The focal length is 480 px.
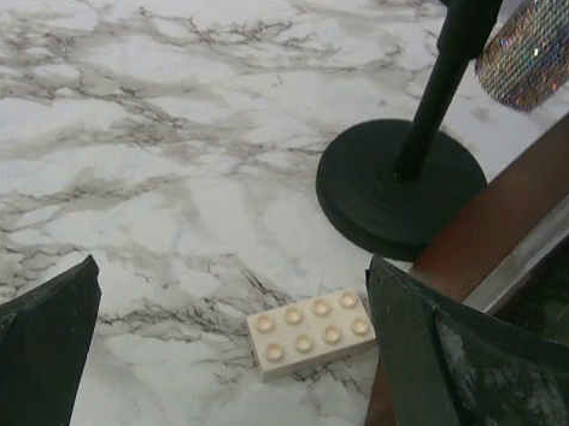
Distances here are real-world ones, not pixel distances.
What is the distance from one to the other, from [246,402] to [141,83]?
0.883 feet

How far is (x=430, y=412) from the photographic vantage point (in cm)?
10.1

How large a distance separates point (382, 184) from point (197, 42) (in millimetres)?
225

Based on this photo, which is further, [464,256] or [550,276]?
[464,256]

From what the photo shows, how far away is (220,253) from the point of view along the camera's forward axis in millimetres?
297

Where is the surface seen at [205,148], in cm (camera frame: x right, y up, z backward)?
(-5.9, 4.8, -34.9)

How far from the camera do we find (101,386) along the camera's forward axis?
24.5cm

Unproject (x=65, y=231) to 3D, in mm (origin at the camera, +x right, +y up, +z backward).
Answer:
(-142, -12, -298)

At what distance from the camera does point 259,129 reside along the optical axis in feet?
1.19

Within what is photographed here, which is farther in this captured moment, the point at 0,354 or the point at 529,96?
the point at 529,96

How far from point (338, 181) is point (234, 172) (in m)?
0.07

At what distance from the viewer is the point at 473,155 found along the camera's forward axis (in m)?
0.36

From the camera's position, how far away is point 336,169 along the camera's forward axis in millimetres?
325

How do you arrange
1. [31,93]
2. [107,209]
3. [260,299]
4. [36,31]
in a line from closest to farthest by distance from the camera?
[260,299], [107,209], [31,93], [36,31]

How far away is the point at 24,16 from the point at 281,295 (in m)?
0.37

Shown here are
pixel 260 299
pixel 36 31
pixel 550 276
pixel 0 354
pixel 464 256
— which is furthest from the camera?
pixel 36 31

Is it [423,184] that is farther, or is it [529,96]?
[423,184]

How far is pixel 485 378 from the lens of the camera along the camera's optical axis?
0.08 metres

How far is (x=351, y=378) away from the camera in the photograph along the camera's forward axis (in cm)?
25.8

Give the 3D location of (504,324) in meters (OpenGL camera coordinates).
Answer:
(0.044, -0.023, -0.098)

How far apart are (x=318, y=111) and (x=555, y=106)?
196mm

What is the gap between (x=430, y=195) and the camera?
0.31 metres

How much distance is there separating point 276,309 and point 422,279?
0.253ft
